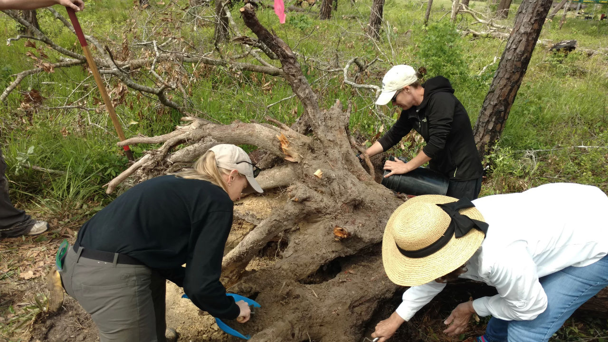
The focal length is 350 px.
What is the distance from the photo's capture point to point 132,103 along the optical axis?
4176 millimetres

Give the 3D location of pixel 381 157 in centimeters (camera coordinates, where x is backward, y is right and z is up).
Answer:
(-356, 78, 13)

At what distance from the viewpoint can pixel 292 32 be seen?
751cm

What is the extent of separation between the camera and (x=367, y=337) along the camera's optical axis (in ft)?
7.30

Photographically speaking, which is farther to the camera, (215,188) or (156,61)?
(156,61)

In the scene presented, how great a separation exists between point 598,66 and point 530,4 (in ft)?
14.3

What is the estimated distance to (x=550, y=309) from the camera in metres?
1.76

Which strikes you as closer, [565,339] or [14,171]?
[565,339]

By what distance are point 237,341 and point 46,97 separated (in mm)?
3983

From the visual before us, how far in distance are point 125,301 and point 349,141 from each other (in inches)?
92.4

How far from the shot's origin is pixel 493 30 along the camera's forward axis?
8367mm

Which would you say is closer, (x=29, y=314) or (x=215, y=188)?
(x=215, y=188)

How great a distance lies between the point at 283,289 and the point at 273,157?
1435mm

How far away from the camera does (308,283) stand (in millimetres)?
2730

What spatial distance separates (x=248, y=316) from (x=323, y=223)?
846 mm

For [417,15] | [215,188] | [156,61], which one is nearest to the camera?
[215,188]

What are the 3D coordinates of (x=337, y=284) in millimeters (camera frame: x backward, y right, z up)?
(-2383, 222, -762)

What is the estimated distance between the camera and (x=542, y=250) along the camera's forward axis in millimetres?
1598

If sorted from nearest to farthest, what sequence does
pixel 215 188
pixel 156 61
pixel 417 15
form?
1. pixel 215 188
2. pixel 156 61
3. pixel 417 15

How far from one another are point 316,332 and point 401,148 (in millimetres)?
2388

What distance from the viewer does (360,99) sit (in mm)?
4836

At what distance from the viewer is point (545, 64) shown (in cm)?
669

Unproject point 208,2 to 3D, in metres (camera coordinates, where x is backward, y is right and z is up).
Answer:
(-4.95, -1.33, 2.35)
